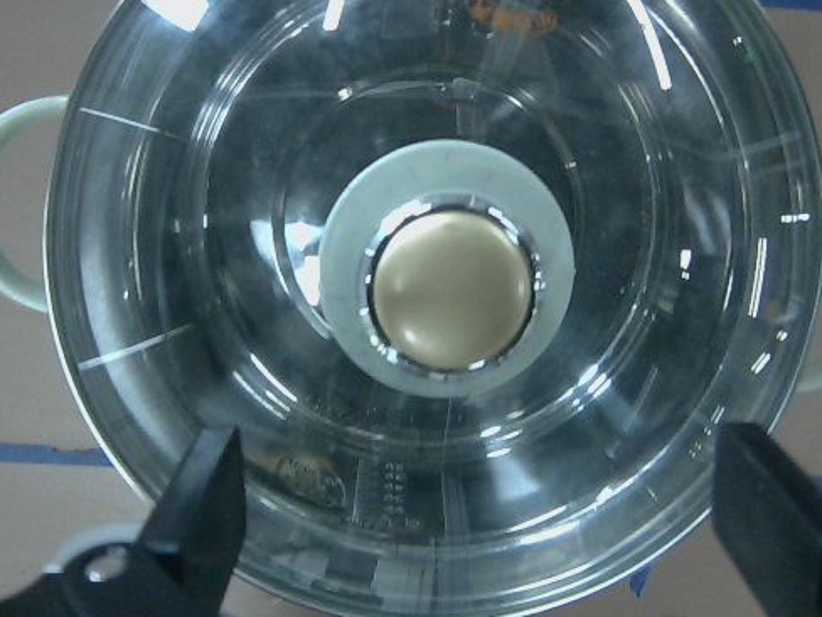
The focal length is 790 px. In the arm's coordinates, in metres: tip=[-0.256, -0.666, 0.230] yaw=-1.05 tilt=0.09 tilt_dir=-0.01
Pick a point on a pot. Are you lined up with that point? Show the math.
Pot: at (437, 184)
Going straight down, the gripper lands at: (462, 394)
Offset right in the picture ≈ -0.005 m
Offset up in the picture ≈ 0.051 m
Picture right, in the arm's axes = (cos(yaw), sin(yaw)) = (cos(-1.05), sin(-1.05)) = (0.498, -0.867)
Picture up, in the arm's axes = (-sin(yaw), cos(yaw)) = (0.867, 0.498)
Move = offset right × picture right + offset up × picture up = -0.005 × (0.498, -0.867) + 0.051 × (0.867, 0.498) = (0.042, 0.030) m
New position = tip + move = (-0.256, -0.666) + (0.042, 0.030) = (-0.214, -0.636) m
Length of the move = √(0.042² + 0.030²) = 0.052 m
Lined up (within 0.02 m)? 0.052 ≥ 0.02, so no
